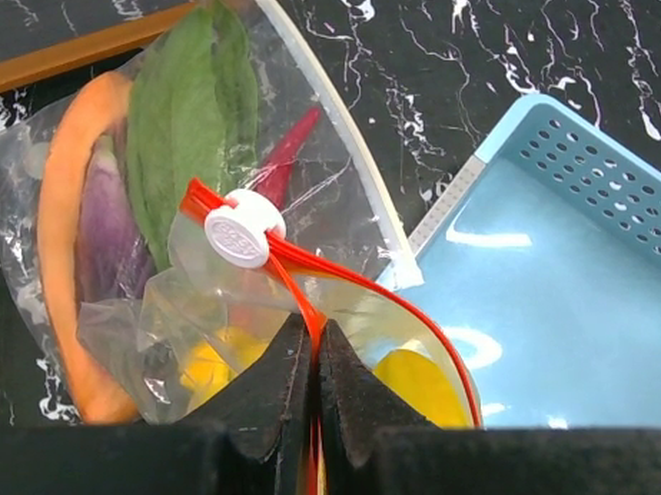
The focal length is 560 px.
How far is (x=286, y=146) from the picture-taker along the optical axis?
38.0 centimetres

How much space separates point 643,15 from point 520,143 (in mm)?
190

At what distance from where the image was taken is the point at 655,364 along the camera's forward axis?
40.8 centimetres

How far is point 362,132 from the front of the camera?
0.444m

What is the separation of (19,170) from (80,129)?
52mm

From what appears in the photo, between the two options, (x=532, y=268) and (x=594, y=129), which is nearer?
(x=594, y=129)

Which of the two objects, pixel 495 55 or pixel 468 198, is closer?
pixel 468 198

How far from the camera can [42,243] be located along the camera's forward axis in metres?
0.370

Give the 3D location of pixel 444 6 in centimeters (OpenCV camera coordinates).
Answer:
(9.5, -20.1, 47.2)

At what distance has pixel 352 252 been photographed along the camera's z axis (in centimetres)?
34.6

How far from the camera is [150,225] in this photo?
0.379 m

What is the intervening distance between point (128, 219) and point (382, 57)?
0.240m

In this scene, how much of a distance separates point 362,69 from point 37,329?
12.44 inches

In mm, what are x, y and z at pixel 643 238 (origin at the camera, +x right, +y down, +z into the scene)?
(226, -7, 407)

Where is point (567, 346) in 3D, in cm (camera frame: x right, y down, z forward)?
(17.2, 7.2, 40.8)

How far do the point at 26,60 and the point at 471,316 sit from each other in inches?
15.15

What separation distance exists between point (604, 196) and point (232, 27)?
290mm

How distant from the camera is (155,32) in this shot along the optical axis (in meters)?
0.429

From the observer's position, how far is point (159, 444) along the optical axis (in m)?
0.032

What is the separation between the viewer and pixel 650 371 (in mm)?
406

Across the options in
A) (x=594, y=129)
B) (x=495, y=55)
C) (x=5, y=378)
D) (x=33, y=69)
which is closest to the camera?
(x=594, y=129)

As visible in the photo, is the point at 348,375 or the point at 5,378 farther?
the point at 5,378

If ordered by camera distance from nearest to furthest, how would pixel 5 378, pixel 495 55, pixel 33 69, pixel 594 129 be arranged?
1. pixel 594 129
2. pixel 5 378
3. pixel 33 69
4. pixel 495 55
